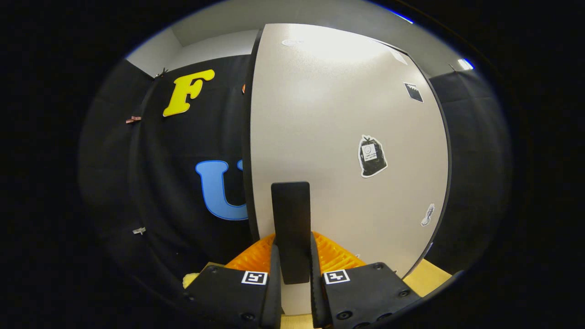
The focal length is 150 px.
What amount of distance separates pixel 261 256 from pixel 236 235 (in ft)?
1.848

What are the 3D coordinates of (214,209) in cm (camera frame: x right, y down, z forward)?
(-33.4, 18.0, 52.7)

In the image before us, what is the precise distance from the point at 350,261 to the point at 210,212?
609mm

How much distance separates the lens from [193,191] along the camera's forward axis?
51.3 centimetres

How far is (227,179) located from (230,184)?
24 millimetres

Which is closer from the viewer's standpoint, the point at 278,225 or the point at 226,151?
the point at 278,225

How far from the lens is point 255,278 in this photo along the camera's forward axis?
6.1cm

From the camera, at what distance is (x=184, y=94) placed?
18.58 inches

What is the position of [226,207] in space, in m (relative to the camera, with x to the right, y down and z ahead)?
(-0.282, 0.171, 0.537)

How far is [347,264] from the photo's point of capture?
3.17 inches

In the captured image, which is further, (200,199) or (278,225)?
(200,199)

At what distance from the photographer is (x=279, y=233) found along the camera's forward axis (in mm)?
115

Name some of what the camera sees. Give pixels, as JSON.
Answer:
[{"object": "black upright handle", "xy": [291, 215]}, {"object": "shoe cabinet door", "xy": [347, 114]}]

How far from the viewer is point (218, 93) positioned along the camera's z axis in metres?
0.519

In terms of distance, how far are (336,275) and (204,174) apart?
1.970ft

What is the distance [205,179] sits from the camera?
51.8 centimetres

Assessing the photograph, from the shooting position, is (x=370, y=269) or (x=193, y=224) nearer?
(x=370, y=269)

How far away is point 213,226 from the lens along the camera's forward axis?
0.532m
